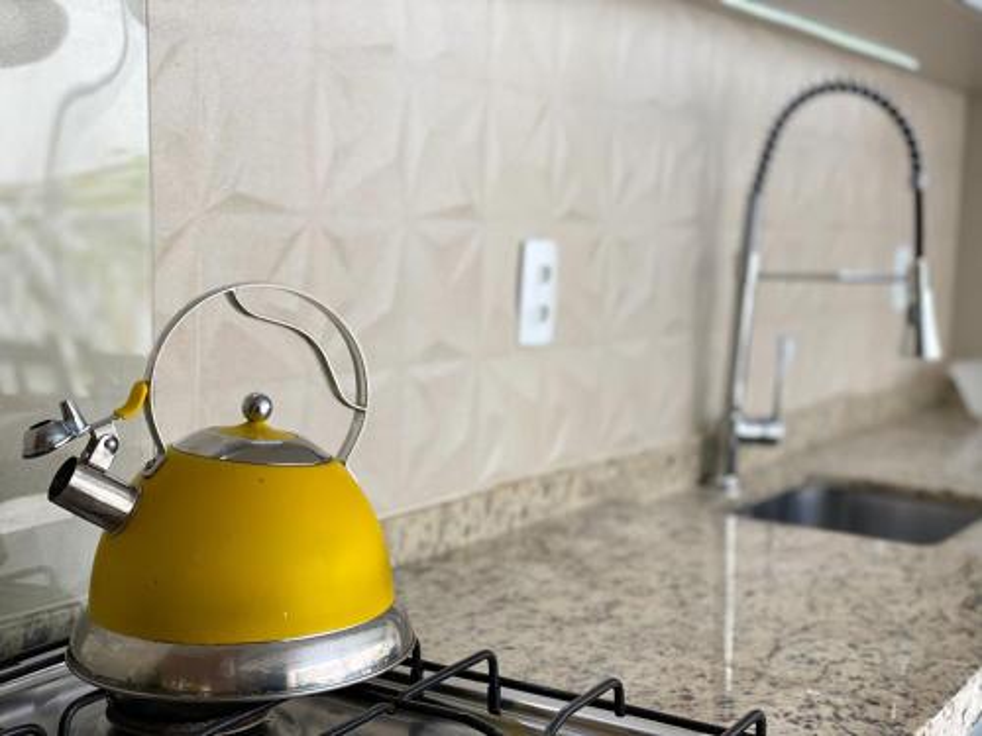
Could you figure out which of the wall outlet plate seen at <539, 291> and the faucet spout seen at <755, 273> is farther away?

The faucet spout

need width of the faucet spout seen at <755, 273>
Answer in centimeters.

25.2 cm

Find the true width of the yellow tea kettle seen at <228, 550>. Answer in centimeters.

23.1 cm

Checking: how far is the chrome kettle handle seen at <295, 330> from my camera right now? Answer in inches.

54.5 in

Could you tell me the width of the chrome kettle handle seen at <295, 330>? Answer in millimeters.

150 mm

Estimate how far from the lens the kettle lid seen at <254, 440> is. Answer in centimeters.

132.7 cm

